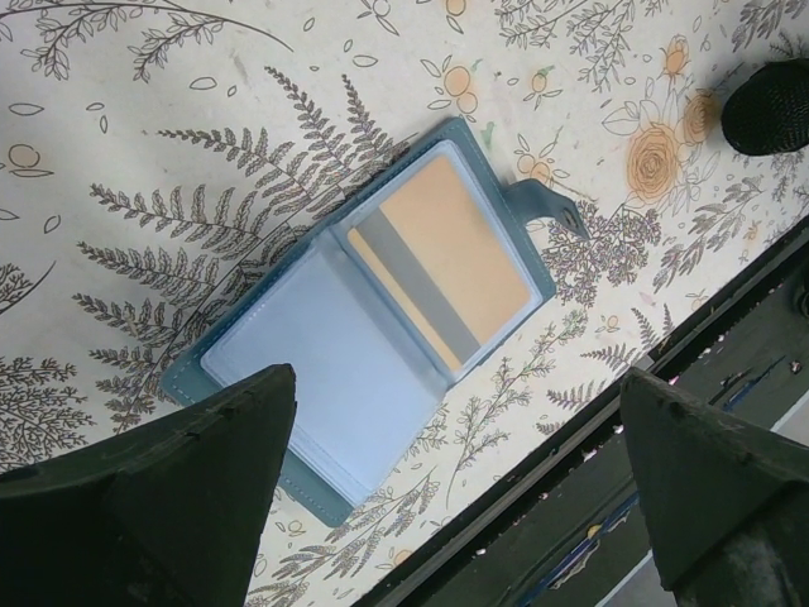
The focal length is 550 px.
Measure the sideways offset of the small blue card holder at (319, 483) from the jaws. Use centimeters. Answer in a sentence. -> The left/right displacement of the small blue card holder at (319, 483) relative to the tool tip is 5.6 centimeters left.
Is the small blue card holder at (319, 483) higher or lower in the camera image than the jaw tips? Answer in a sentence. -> The small blue card holder at (319, 483) is lower in the camera image.
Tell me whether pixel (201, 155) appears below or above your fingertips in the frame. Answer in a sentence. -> Pixel (201, 155) appears above the fingertips in the frame.
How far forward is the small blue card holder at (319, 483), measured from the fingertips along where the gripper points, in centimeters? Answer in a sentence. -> Along the tool axis, the small blue card holder at (319, 483) sits beyond the tool tip by 0.7 centimeters.
